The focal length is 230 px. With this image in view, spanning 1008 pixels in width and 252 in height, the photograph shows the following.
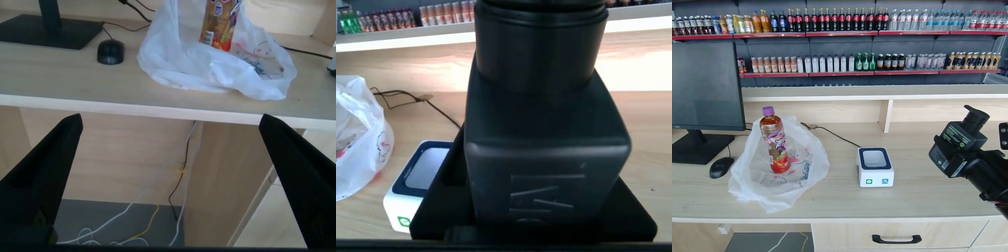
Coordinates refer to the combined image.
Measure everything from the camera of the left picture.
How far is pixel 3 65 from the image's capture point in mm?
372

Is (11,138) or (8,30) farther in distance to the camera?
(11,138)

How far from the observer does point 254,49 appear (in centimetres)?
50.9

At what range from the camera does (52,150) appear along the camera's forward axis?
9.3 centimetres

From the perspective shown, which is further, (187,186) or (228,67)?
(187,186)

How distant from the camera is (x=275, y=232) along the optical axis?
0.538m

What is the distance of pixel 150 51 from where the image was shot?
40.4 centimetres

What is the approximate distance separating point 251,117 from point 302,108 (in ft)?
0.313

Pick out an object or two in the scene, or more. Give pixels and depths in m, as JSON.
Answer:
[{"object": "bag", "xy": [212, 63], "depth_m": 0.312}]

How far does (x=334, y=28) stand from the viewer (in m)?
0.665

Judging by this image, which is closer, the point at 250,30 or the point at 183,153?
the point at 250,30

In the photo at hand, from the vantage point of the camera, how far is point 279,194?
452mm

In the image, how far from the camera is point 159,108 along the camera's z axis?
0.322 meters

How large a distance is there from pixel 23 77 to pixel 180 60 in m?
0.250

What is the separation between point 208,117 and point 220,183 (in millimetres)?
397

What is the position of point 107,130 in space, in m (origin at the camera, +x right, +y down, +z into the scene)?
(-0.247, 0.021, 0.915)

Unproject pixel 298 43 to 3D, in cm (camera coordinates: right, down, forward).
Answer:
(36.8, -23.2, 67.2)

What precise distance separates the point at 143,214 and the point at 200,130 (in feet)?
1.869
